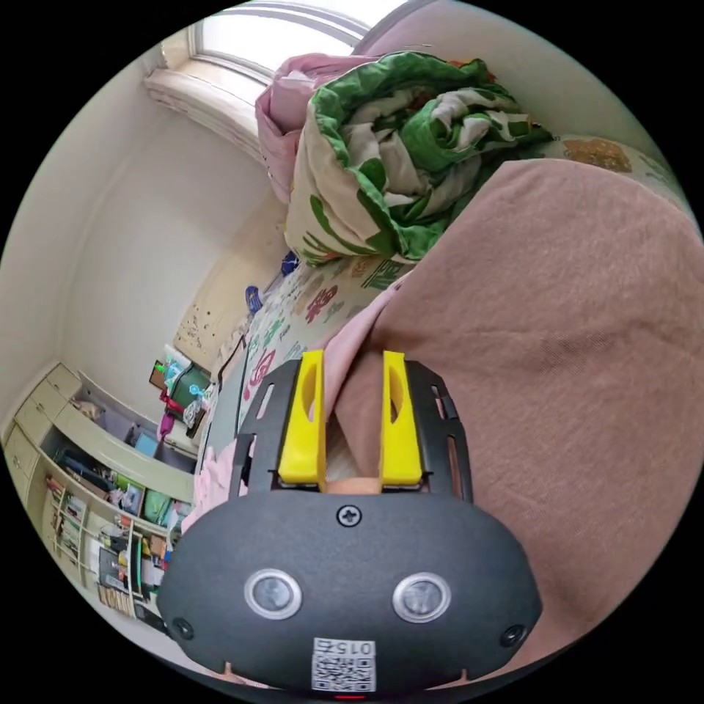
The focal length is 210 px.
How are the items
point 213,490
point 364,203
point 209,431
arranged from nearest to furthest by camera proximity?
1. point 364,203
2. point 213,490
3. point 209,431

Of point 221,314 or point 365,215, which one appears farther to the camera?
point 221,314

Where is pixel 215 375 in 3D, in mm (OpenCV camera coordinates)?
(-1377, 188, 1829)

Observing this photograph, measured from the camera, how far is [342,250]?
43.3 cm

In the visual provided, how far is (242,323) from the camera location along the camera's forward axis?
196.4cm

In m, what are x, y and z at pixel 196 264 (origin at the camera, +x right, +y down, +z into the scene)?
(-1.730, -1.029, 1.791)

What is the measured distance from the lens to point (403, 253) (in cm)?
29.6

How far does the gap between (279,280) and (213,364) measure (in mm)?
1267

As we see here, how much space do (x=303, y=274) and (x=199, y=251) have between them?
5.377ft

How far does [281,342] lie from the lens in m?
0.717

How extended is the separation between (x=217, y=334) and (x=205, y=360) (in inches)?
14.47

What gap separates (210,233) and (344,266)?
2.108m

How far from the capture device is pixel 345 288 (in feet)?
1.812

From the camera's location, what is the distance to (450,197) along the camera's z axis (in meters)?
0.280

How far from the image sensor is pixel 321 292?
2.265 ft

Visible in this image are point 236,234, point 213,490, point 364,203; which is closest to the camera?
point 364,203

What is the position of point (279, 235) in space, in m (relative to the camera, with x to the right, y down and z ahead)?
(-0.770, -1.303, 1.924)

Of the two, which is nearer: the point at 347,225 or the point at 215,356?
the point at 347,225

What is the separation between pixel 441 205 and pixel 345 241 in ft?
0.616

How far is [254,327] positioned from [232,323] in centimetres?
80.3

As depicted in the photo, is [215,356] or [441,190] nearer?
[441,190]

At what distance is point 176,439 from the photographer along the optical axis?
1.922 m

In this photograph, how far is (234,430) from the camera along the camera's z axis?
0.615 meters
